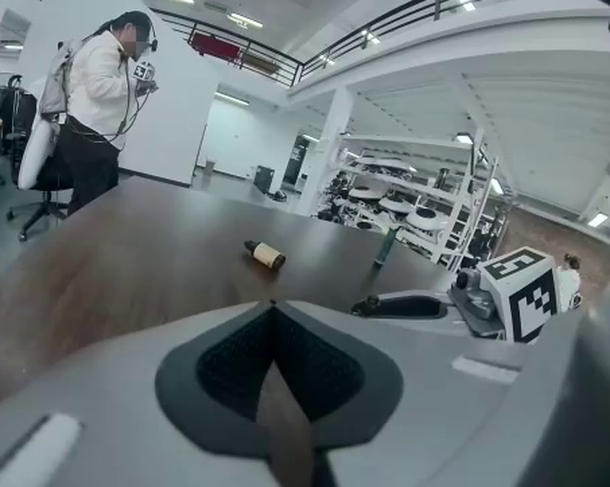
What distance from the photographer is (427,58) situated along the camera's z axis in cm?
137.0

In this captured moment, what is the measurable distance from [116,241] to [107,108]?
0.911m

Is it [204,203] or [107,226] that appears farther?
[204,203]

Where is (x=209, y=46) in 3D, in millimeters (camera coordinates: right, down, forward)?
(-2077, -4477, 2960)

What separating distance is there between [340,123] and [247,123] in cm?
350.6

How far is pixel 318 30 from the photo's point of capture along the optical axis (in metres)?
3.808

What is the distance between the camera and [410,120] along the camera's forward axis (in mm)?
3406

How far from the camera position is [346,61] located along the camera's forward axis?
7.385 feet

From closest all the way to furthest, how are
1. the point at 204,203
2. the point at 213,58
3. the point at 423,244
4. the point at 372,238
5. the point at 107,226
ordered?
the point at 107,226
the point at 204,203
the point at 372,238
the point at 423,244
the point at 213,58

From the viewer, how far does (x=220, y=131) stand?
471.2 cm

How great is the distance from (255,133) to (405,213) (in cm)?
491.9

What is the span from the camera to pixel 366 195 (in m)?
2.314

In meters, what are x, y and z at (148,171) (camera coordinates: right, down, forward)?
(-2.536, -1.095, 2.578)

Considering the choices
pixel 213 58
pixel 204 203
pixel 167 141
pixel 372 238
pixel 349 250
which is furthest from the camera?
pixel 213 58

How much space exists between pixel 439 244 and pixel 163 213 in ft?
5.759

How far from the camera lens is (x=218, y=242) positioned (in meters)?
0.352

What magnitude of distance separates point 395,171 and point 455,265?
3.746 ft

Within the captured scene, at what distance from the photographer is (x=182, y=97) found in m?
2.287

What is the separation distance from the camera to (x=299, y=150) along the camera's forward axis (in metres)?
5.747

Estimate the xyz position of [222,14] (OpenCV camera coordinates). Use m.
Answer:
(-2.550, -7.792, 3.857)

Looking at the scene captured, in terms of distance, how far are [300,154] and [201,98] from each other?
369.1 cm

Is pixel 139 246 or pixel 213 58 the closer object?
pixel 139 246

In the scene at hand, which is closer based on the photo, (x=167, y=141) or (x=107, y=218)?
(x=107, y=218)
